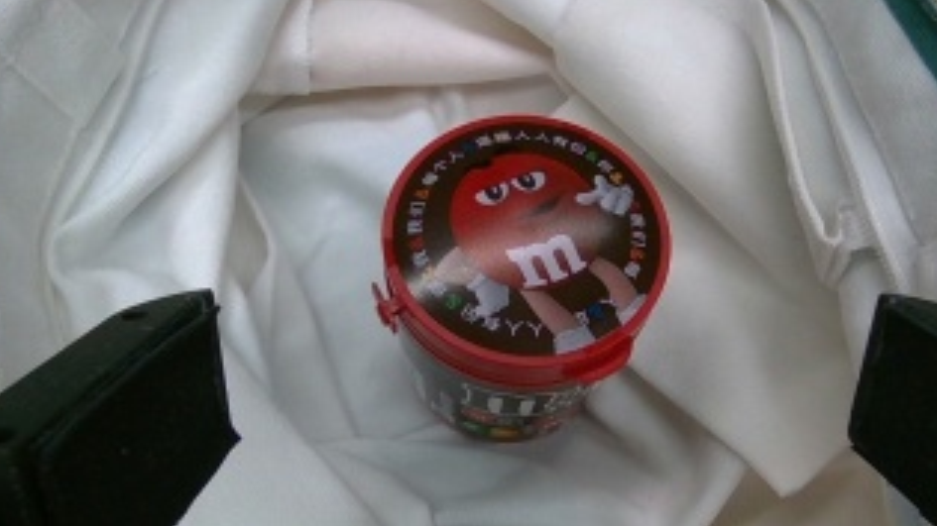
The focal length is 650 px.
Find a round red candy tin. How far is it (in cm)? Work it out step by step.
Position in the image: (527, 230)
Edges: (410, 163), (616, 369)
Size in pixels = √((616 − 410)² + (369 − 163)²) = 291 px
Actual size ≈ 6.6 cm
Distance = focal length × actual size / size in pixels = 650 × 6.6 / 291 = 14.7 cm
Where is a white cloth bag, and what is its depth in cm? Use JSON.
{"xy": [215, 93], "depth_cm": 19.1}
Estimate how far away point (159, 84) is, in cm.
18.7
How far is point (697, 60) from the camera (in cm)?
20.8
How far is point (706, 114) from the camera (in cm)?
20.4
